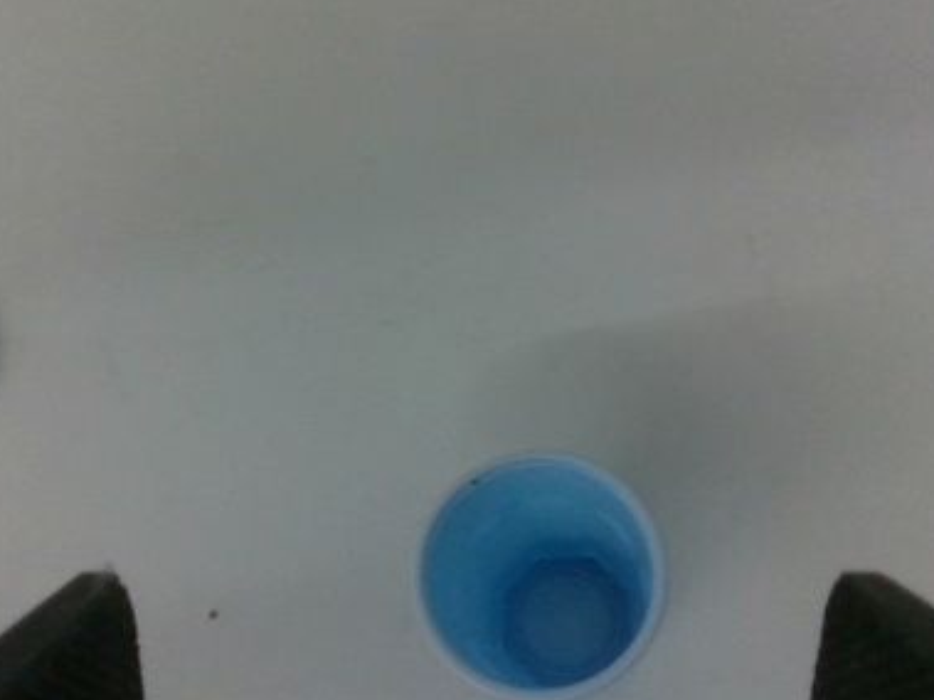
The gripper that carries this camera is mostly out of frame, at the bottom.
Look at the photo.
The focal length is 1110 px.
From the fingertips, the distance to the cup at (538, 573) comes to 26.1 centimeters.
